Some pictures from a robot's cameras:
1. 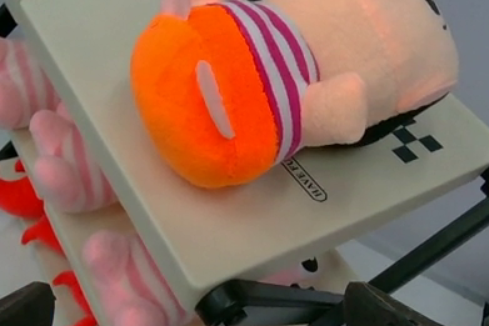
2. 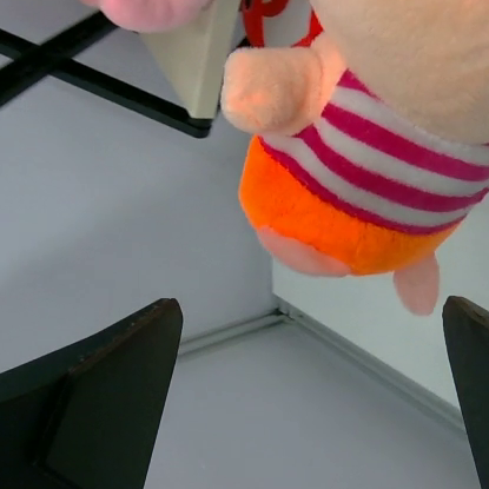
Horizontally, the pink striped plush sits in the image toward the right.
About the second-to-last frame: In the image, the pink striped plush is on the left.
